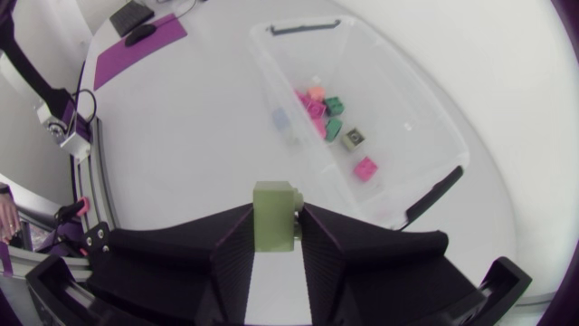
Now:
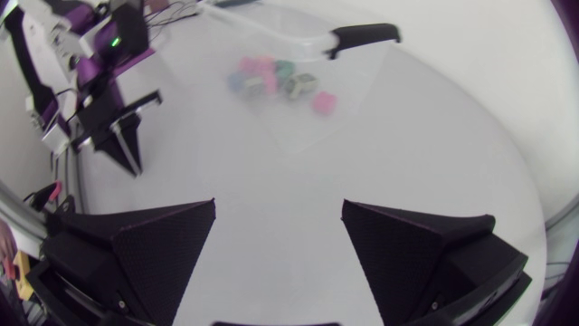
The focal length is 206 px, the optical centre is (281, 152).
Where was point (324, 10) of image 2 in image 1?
[402, 80]
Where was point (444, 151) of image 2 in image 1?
[450, 232]
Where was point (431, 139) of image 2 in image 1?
[444, 219]
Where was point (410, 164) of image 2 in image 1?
hidden
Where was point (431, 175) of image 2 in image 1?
hidden
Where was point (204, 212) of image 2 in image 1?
on the gripper
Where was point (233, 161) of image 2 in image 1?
hidden
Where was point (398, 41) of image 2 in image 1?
[459, 181]
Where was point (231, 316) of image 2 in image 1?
out of view
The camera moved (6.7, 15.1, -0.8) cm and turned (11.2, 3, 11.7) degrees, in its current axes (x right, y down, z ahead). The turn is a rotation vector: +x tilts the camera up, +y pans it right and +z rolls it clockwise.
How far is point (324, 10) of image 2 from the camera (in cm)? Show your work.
Same point in image 1: (402, 80)
Lens distortion: too large to triangulate
Depth: about 27.6 cm
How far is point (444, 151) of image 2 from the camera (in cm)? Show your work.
Same point in image 1: (450, 232)
Lens distortion: too large to triangulate
Depth: about 29.3 cm
